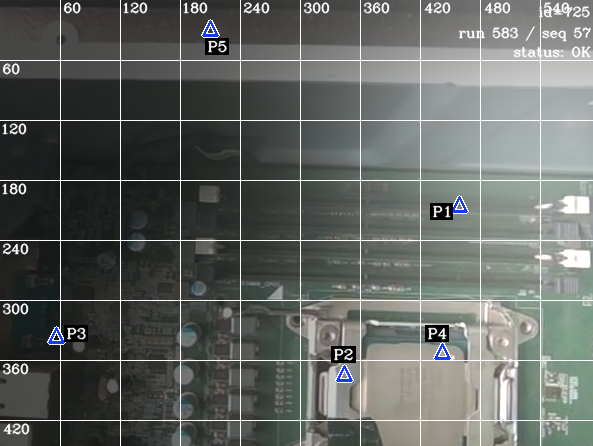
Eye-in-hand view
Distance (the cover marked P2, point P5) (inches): 6.5
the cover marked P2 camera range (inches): 8.2
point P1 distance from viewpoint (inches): 8.5
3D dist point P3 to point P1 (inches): 7.0
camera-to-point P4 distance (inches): 8.2
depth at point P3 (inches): 8.6
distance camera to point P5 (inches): 2.8
